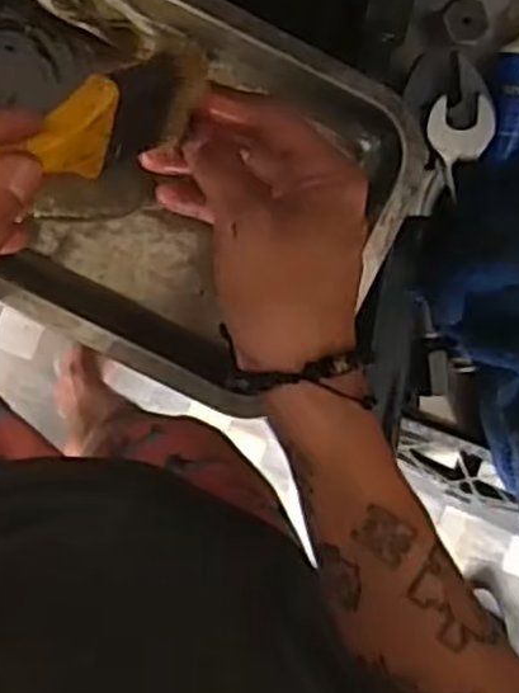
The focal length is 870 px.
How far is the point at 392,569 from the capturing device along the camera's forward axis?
0.357 metres

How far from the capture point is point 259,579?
44.7 centimetres

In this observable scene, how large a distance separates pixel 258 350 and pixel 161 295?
0.479ft

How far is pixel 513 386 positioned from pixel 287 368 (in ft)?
0.692

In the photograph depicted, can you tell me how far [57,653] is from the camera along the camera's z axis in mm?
345

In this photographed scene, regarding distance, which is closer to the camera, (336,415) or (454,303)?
(336,415)

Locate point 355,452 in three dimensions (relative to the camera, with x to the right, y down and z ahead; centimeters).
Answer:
(3.8, 4.1, 35.4)

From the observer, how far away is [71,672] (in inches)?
13.15

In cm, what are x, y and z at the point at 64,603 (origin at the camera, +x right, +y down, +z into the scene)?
(-8.2, 10.6, 38.0)

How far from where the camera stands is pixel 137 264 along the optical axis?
48.4cm

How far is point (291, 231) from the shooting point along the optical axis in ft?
1.175

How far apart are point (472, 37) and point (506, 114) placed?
0.050m

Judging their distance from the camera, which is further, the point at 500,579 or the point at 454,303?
the point at 500,579

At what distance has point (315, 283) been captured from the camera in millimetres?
357

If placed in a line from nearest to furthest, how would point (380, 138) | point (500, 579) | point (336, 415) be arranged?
point (336, 415), point (380, 138), point (500, 579)

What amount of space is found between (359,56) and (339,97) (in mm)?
30

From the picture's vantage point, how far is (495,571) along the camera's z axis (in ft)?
5.421

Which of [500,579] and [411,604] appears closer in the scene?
[411,604]

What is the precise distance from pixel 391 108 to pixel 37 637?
29.4 centimetres

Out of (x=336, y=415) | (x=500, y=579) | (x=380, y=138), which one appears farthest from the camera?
(x=500, y=579)

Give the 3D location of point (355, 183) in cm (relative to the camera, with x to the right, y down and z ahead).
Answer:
(4.2, -7.1, 37.5)

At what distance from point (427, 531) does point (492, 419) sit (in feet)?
0.586

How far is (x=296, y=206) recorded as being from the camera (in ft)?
1.193
